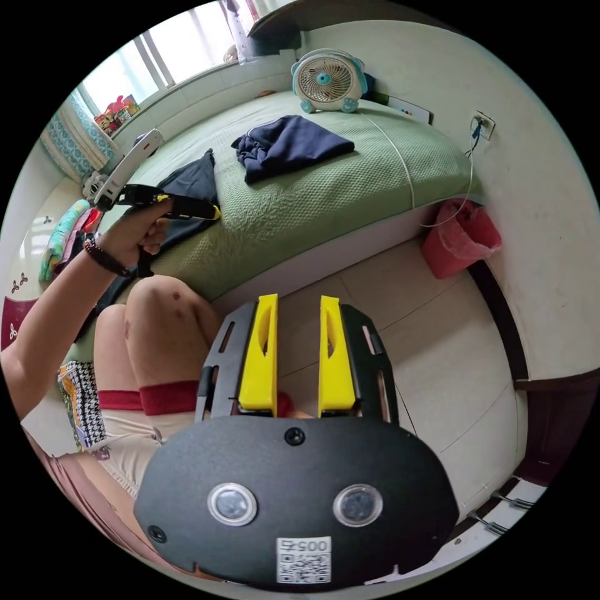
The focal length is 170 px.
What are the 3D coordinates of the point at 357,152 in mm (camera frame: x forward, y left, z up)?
(317, -134, 363)

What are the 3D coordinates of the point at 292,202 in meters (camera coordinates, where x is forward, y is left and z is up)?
(0.319, 0.020, 0.204)

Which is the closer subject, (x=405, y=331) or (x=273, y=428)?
(x=273, y=428)

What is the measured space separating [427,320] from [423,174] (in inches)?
23.53

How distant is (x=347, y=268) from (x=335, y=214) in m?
0.471

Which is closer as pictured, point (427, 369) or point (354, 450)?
point (354, 450)

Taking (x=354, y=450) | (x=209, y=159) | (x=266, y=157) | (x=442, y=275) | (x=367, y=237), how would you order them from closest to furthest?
(x=354, y=450)
(x=266, y=157)
(x=209, y=159)
(x=367, y=237)
(x=442, y=275)

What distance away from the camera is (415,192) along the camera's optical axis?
33.3 cm

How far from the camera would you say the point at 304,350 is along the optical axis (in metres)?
0.722

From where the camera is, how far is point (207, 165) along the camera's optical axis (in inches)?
14.15

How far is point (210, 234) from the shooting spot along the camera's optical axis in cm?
31.9

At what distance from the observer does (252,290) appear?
503mm

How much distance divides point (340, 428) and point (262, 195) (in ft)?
1.265

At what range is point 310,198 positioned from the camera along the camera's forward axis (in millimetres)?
322

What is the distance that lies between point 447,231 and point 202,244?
0.788 meters

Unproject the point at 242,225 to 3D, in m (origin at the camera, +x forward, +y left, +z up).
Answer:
(0.319, 0.119, 0.156)

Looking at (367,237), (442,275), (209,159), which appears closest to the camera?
(209,159)

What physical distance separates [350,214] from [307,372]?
602 millimetres

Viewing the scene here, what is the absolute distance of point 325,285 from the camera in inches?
30.80

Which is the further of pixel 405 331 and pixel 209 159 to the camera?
pixel 405 331

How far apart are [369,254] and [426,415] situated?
76.9 cm

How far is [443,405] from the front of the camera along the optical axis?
54.1 centimetres

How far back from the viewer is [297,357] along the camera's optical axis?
0.720m
